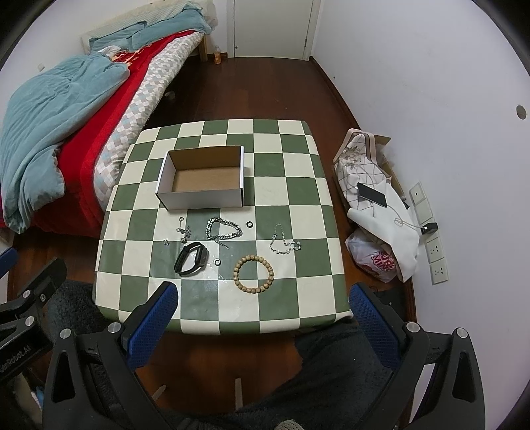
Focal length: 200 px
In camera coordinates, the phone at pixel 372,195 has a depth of 77.8 cm.
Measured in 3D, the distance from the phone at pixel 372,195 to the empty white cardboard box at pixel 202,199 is 70.4 cm.
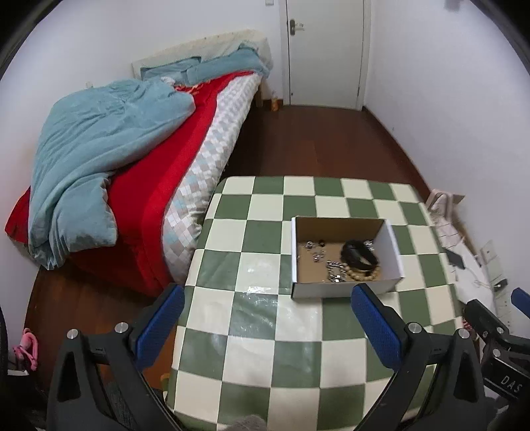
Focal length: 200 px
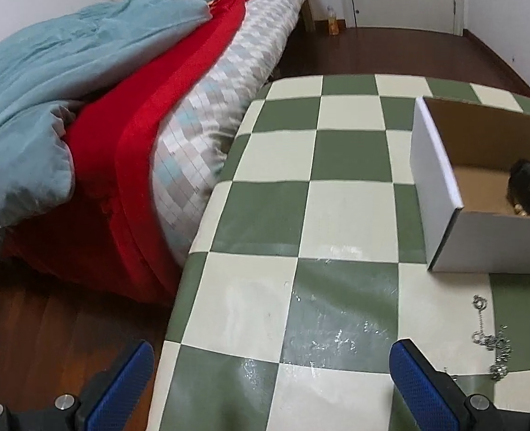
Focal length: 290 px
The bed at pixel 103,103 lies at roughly 42.5 cm from the camera.
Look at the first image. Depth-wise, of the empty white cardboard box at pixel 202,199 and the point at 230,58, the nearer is the empty white cardboard box at pixel 202,199.
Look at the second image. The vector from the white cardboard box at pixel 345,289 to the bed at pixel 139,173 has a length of 58.9 cm.
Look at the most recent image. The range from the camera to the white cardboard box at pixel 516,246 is 13.4 cm.
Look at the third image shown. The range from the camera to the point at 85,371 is 65.4 cm.
